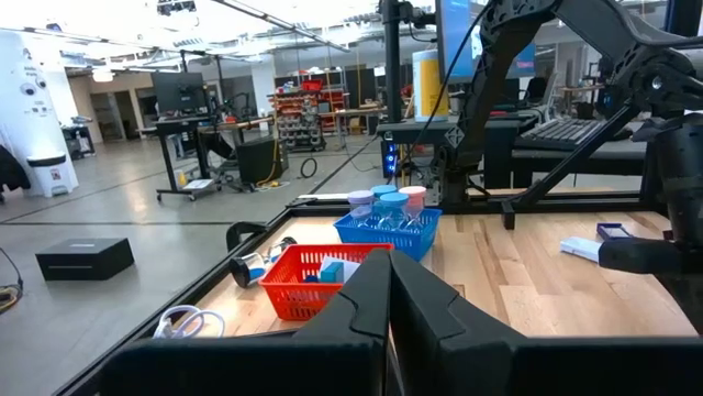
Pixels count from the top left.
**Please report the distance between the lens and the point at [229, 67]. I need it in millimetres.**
I'd estimate 4542 mm.

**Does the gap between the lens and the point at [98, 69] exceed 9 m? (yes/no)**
no

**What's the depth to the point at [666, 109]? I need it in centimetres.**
Close to 35.4 cm.

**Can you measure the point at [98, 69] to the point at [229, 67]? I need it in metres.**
Somewhere around 1.606 m.

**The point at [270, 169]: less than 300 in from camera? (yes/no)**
yes

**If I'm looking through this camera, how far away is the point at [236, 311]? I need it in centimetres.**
45.4 cm from the camera.

